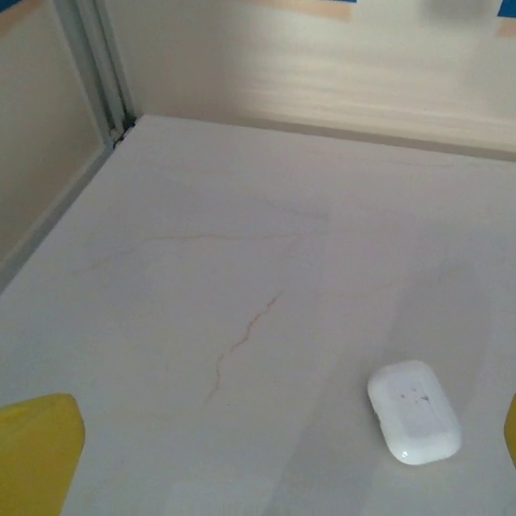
Query: Estimate the case at 414,412's real width, not how big it looks in the image. I need it in inches. No need to be exact.
Result: 2
